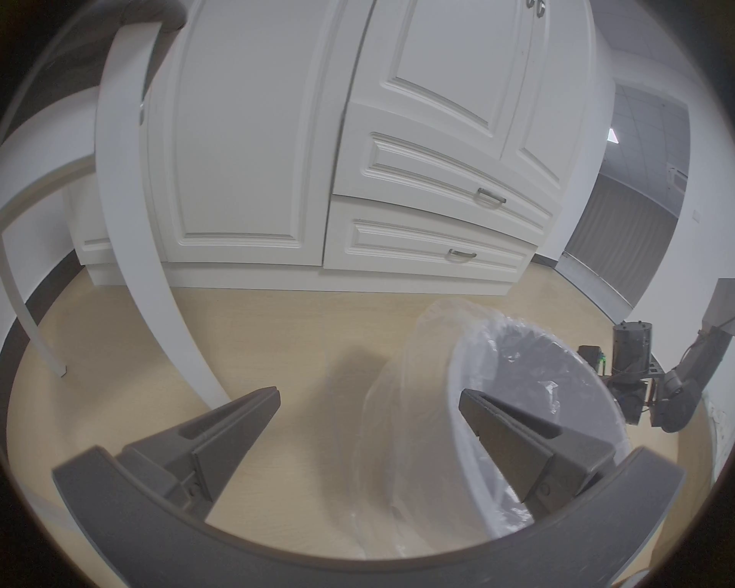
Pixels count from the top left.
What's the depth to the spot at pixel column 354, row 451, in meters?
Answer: Somewhere near 0.252 meters.
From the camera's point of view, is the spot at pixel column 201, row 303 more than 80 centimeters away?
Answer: No
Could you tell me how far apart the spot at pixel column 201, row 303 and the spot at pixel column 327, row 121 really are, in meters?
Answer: Roughly 0.488 meters in a straight line.
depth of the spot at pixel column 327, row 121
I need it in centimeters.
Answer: Approximately 28.7 centimeters.
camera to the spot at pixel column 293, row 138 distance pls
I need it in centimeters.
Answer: Approximately 29.2 centimeters.
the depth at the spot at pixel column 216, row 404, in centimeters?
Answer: Around 17.0 centimeters.
